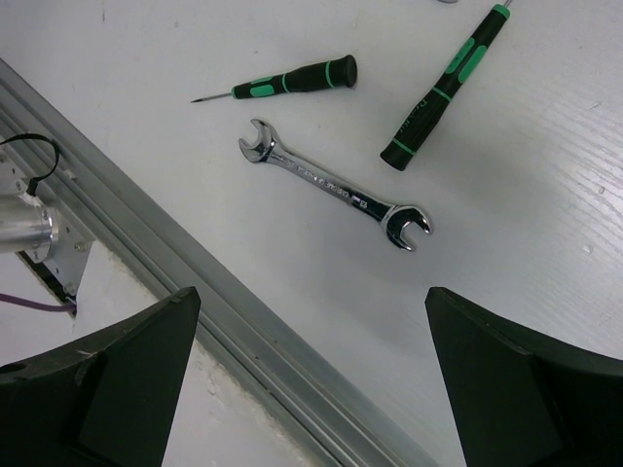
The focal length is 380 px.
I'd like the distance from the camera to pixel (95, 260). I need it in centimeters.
approximately 40.4 centimeters
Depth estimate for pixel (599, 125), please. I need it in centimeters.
approximately 18.9 centimeters
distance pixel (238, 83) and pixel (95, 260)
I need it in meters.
approximately 0.253 meters
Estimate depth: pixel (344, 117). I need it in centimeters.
approximately 25.2 centimeters
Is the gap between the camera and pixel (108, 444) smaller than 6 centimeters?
nope
